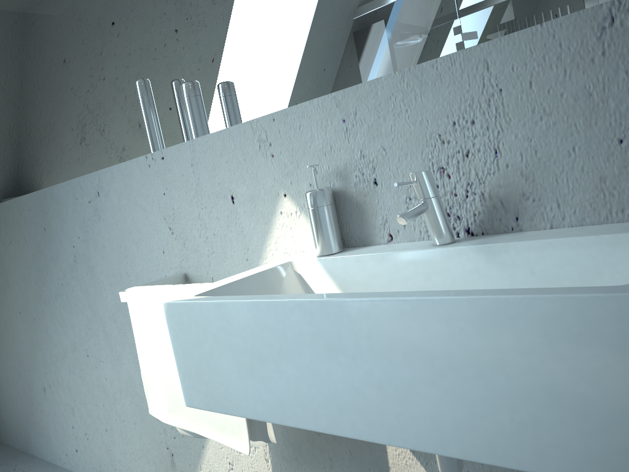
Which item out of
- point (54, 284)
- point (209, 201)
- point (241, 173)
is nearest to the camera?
point (241, 173)

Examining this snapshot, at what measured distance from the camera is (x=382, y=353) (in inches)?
27.5

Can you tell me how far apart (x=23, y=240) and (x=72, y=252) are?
40 cm

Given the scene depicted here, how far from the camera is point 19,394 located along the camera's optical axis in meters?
2.65

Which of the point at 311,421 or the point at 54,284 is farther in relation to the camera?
the point at 54,284

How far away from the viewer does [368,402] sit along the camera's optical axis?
0.73 metres

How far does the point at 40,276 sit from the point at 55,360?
1.21ft

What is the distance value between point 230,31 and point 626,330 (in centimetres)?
125

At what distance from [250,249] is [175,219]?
1.00 feet

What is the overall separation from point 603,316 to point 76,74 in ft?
6.43

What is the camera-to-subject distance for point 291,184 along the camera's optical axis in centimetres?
127

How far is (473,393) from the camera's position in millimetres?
627

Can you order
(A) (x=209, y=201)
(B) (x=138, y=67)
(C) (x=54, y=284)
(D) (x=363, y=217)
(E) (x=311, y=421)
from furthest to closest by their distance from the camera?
(C) (x=54, y=284)
(B) (x=138, y=67)
(A) (x=209, y=201)
(D) (x=363, y=217)
(E) (x=311, y=421)

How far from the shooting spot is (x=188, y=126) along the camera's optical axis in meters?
1.64

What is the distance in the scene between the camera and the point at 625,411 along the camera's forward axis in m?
0.53

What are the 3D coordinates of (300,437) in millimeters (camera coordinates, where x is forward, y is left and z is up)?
(1434, 38, -531)

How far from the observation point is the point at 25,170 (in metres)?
2.39

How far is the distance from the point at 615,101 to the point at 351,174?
509 millimetres

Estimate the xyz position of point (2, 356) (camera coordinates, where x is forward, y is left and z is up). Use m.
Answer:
(2.69, 1.54, -0.59)

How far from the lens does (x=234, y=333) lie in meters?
0.88

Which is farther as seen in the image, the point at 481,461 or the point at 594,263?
the point at 594,263

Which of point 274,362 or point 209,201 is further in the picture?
point 209,201

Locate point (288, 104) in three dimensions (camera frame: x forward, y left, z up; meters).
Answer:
(1.38, 0.07, 0.33)
